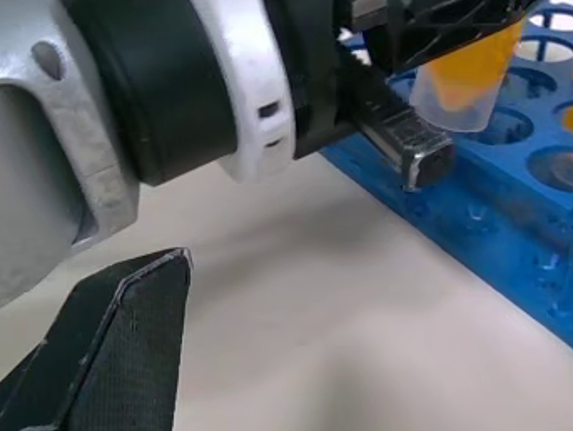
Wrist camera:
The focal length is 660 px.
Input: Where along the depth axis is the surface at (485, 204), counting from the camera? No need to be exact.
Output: 22 centimetres
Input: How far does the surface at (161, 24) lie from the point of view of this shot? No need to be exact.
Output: 13 centimetres
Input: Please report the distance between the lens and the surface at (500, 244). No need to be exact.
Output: 22 centimetres
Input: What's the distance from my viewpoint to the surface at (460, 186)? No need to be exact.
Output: 22 centimetres
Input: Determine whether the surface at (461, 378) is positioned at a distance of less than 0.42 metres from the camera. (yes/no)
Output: yes
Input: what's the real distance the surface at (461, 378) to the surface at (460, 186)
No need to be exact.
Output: 7 centimetres
